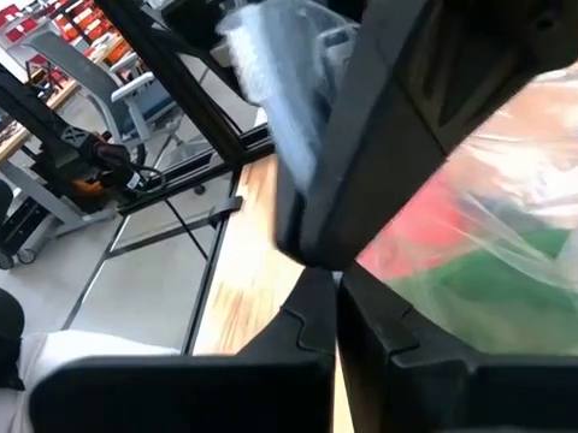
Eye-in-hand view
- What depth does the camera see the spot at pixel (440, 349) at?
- 6.1 centimeters
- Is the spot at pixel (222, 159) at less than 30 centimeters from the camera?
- no
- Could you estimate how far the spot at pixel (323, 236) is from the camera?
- 7.5 centimeters
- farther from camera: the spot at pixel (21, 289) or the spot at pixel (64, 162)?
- the spot at pixel (21, 289)
